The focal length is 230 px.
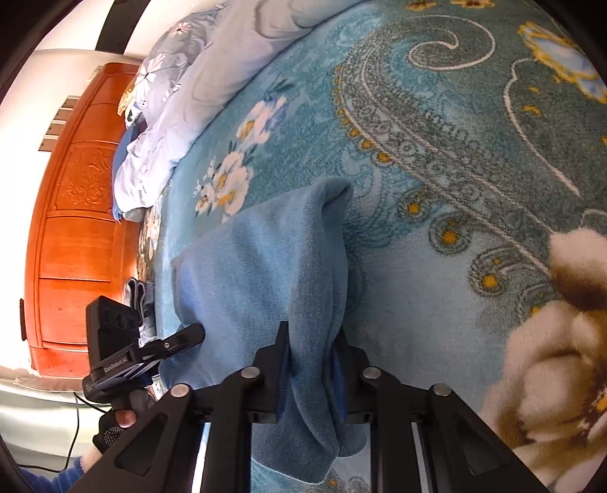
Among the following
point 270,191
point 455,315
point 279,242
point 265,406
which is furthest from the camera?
point 270,191

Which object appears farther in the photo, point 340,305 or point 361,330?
point 361,330

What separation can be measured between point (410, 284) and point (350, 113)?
128mm

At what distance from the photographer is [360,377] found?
0.07 m

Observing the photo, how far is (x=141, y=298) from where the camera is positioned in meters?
0.49

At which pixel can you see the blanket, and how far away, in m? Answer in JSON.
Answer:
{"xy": [436, 303], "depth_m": 0.098}

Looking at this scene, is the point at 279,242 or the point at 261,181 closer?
the point at 279,242

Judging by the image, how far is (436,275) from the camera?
0.10 meters

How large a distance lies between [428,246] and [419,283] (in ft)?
0.06

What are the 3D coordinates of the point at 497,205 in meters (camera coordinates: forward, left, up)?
(0.080, -0.089, 0.026)

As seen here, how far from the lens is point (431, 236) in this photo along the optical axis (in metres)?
0.10

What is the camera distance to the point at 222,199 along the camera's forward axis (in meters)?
0.27

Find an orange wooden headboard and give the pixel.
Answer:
(76,228)

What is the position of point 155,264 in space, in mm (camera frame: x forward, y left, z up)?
(526, 404, -9)

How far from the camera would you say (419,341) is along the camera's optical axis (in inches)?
3.97

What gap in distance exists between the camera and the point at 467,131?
0.290 ft

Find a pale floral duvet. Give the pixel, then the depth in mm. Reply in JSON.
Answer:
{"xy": [197, 76], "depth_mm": 297}

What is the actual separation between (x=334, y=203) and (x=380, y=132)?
65 millimetres

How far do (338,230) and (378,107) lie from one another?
3.85 inches

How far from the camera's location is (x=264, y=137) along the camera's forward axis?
0.726ft
